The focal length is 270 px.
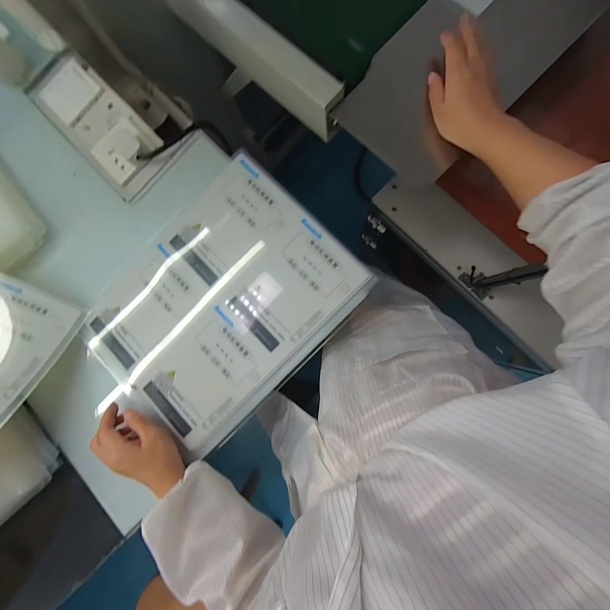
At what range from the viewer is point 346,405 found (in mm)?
314

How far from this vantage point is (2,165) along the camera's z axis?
1.523 ft

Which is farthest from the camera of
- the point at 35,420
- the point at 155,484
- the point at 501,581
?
the point at 35,420

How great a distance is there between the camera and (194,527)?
0.338 metres

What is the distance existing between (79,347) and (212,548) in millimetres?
354

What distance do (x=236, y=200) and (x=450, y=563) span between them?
1.433 ft

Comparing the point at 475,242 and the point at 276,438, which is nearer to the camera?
the point at 276,438

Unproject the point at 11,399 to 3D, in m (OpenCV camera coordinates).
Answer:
(-0.410, 0.131, 0.376)

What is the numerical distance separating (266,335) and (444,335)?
25.4 centimetres

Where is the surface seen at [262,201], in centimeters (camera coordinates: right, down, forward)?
(-6.4, -15.5, 40.4)

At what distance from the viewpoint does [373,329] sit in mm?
425

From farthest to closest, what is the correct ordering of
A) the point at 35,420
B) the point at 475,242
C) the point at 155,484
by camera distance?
1. the point at 475,242
2. the point at 35,420
3. the point at 155,484

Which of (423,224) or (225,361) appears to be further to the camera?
(423,224)

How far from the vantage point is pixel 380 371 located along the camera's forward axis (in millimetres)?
338

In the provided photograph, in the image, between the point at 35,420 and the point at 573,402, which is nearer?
the point at 573,402

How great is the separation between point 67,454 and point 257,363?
358 mm

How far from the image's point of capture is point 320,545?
205 mm

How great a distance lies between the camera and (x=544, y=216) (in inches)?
10.51

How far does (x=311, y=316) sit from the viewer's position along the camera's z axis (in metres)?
0.383

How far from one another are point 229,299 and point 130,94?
0.354 meters

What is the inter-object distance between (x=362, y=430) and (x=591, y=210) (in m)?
0.286

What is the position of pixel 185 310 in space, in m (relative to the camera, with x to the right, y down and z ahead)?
(-0.179, 0.007, 0.404)

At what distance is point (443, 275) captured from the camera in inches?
26.84
